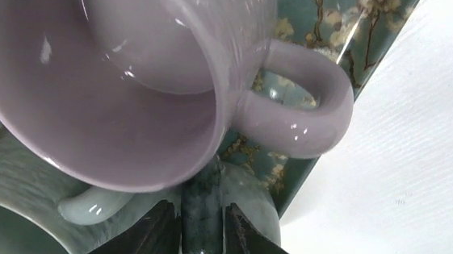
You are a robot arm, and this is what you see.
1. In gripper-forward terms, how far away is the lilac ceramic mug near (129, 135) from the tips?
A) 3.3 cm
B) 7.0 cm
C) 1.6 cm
A)
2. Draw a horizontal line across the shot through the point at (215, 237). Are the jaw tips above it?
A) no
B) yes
B)
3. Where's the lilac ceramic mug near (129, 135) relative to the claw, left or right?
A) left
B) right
A)
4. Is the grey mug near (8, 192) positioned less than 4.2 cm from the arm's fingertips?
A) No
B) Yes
A)
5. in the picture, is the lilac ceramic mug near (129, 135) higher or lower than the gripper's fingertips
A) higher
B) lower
A)
